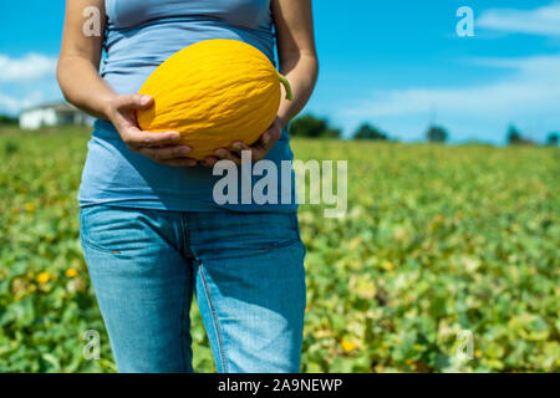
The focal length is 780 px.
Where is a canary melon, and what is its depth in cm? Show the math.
Position in the image: (213, 95)
Edge pixels: (137, 112), (286, 82)
Apparent size = √((286 - 137)² + (112 - 82)²) = 152 px
Actual size ≈ 24.3 cm
Distance from the camera = focal length × actual size / apparent size = 780 × 24.3 / 152 = 124.7 cm
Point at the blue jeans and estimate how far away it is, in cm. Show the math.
Position in the image: (204, 268)
Edge pixels: (87, 263), (304, 307)
Apparent size = √((304 - 87)² + (307 - 263)²) = 221 px
Actual size ≈ 37.6 cm
Distance from the camera = focal length × actual size / apparent size = 780 × 37.6 / 221 = 132.7 cm
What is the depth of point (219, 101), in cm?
123.8
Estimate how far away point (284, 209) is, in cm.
134.0
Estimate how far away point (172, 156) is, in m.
1.230
